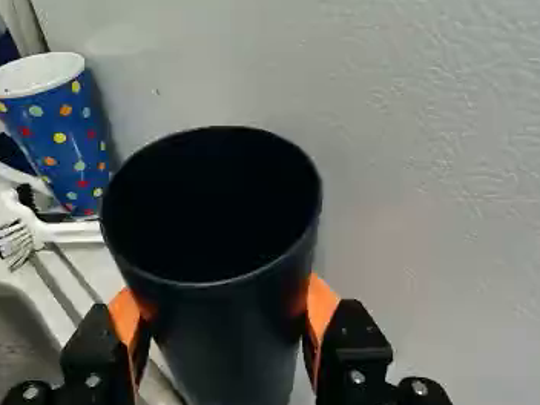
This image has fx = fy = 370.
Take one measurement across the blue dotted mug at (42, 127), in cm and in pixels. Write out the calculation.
Physical span: about 14.1 cm
Opposite edges: (15, 181), (80, 56)
Apparent span = sqrt((80 - 15)^2 + (181 - 56)^2) = 141 px
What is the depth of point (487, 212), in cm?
13.2
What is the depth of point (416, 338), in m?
0.19
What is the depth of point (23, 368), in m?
0.39
